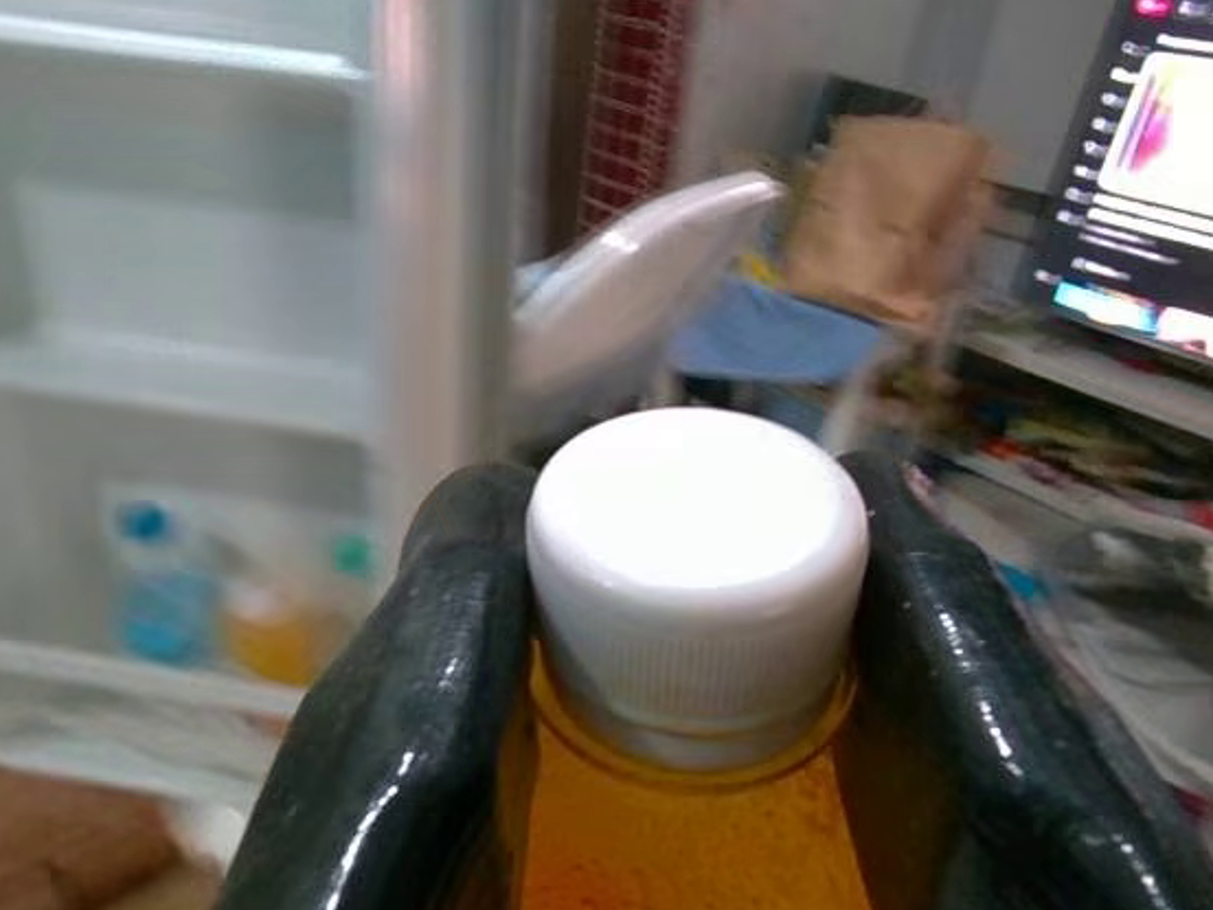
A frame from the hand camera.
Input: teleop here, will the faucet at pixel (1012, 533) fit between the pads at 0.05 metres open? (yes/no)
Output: There isn't a faucet in this view.
